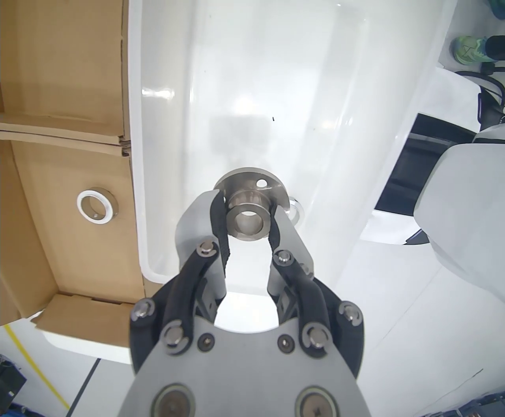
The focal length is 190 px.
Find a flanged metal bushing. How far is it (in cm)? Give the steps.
Location: (250, 182)
Opposite edges: (243, 167), (265, 236)
Size in pixels = √((265 − 243)² + (236 − 167)²) = 72 px
Real size ≈ 5.0 cm
Depth = focal length × real size ÷ size in pixels = 190 × 5.0 ÷ 72 = 13.2 cm
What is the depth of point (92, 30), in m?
0.171
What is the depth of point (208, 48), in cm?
18.2
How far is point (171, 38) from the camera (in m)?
0.178
